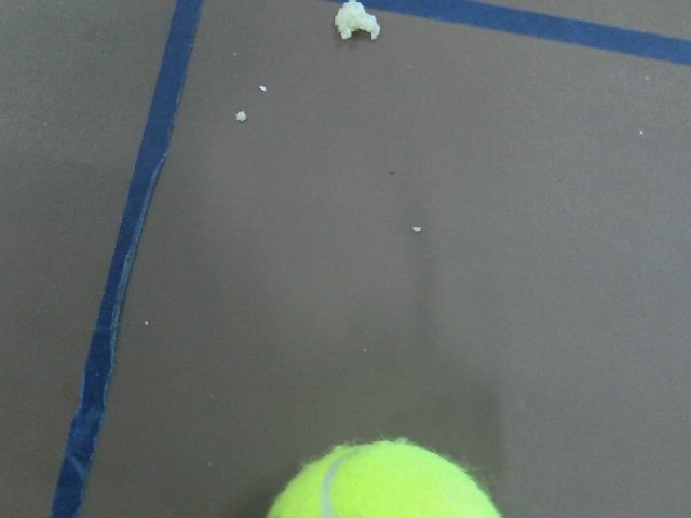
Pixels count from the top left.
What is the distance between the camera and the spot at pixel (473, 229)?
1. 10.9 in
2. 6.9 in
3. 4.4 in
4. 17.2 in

2

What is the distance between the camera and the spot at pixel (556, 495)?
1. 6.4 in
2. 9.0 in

1

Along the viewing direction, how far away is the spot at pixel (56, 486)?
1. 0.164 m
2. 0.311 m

1

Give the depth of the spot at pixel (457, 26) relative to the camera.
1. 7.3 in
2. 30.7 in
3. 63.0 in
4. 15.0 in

1

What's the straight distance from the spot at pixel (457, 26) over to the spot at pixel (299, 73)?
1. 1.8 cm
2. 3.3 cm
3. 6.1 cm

3

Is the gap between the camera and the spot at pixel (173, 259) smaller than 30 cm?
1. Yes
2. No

1

